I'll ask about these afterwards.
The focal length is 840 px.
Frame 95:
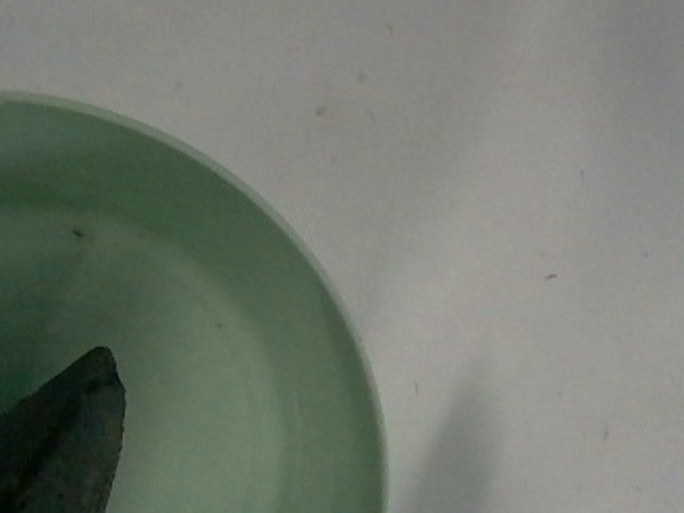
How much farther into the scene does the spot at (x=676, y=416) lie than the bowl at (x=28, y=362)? 0.027 meters
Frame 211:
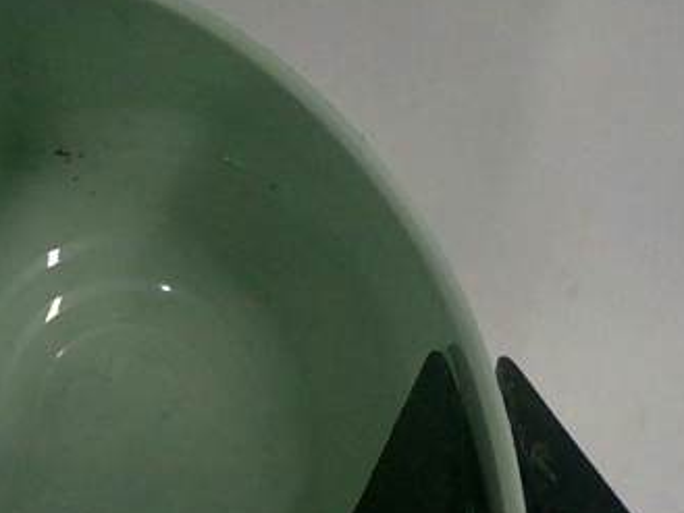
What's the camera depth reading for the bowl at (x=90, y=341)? 0.130 meters
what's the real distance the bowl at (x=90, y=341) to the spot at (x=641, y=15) 0.210 meters
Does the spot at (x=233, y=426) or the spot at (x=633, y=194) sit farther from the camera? the spot at (x=633, y=194)
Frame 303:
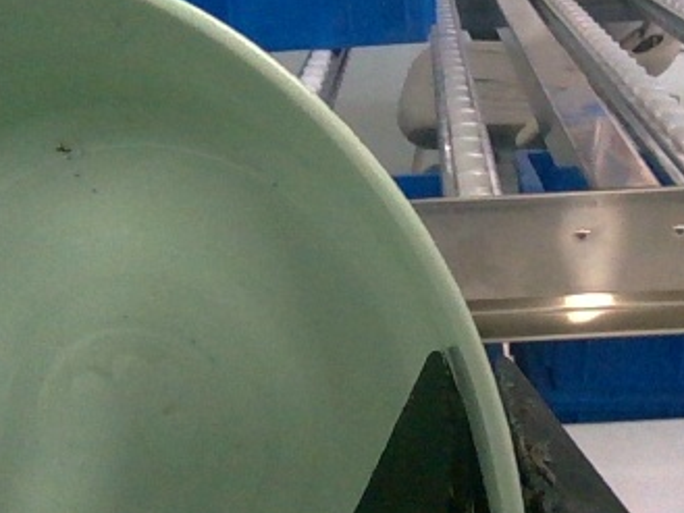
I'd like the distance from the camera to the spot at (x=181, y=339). 0.122 meters
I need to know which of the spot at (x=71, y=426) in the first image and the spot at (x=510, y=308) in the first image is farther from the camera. the spot at (x=510, y=308) in the first image
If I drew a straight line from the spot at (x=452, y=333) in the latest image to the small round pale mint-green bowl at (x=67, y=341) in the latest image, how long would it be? 0.069 meters
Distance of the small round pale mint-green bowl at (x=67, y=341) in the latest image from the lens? 0.127 meters
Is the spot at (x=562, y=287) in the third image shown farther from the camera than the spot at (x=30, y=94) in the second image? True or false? true
